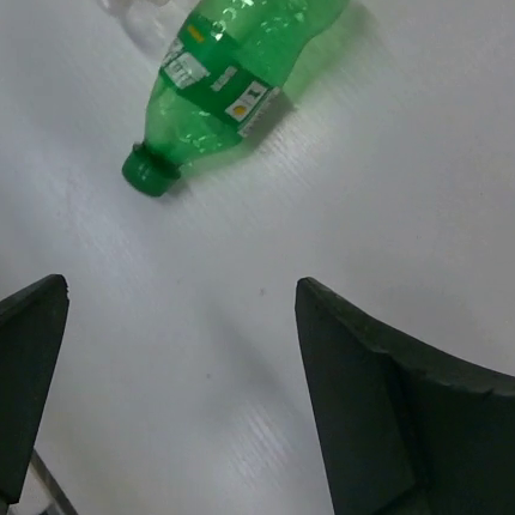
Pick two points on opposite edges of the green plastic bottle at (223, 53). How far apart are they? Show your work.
Actual size ~ 5.6 cm
Edge pixels: (182, 27), (278, 88)
Size in pixels = sqrt((278 - 182)**2 + (88 - 27)**2) = 114 px
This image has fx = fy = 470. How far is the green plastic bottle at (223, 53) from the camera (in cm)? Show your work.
Depth = focal length * actual size / size in pixels = 470 * 5.6 / 114 = 23.1 cm
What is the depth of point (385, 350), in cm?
8.7
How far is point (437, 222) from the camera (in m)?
0.250
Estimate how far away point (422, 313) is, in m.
0.253
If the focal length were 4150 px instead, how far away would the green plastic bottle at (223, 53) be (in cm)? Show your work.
Depth = focal length * actual size / size in pixels = 4150 * 5.6 / 114 = 203.9 cm
